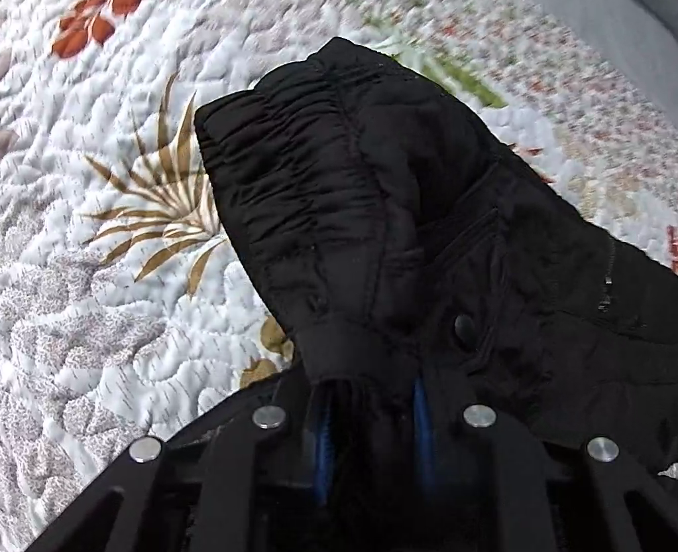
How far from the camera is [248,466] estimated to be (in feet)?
0.22

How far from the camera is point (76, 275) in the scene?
0.578ft

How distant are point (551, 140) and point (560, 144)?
1.1 centimetres

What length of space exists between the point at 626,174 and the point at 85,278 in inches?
17.22

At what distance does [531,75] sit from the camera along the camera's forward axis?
27.9 cm

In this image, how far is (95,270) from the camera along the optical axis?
0.18 m

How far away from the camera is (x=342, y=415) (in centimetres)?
9.5

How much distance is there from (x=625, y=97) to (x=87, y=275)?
51.9cm

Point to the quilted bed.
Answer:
(7,238)

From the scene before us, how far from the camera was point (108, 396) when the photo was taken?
16.2 centimetres

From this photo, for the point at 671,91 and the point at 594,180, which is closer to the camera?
the point at 594,180

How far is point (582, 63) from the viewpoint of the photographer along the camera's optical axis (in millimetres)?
318

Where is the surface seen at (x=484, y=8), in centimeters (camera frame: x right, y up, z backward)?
(11.9, 22.4, -27.2)

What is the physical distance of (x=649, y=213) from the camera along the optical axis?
0.32 metres

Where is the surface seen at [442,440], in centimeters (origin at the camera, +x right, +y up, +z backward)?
(2.0, -3.3, -7.6)

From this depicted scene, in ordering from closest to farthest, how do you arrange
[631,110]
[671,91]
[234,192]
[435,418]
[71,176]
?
1. [435,418]
2. [234,192]
3. [71,176]
4. [631,110]
5. [671,91]

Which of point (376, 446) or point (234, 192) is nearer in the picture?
point (376, 446)

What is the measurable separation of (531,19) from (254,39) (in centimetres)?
26.3
